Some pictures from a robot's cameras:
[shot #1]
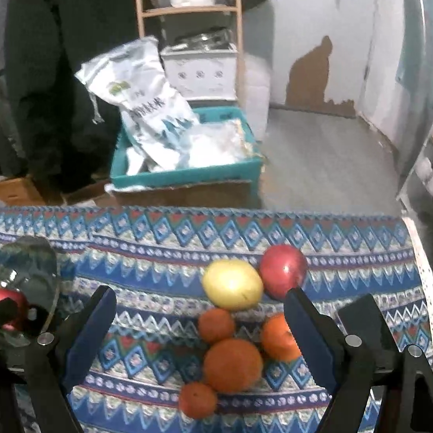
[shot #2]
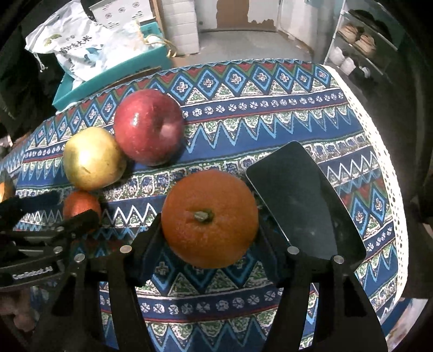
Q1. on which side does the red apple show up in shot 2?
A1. left

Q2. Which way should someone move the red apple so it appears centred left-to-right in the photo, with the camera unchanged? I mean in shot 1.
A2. left

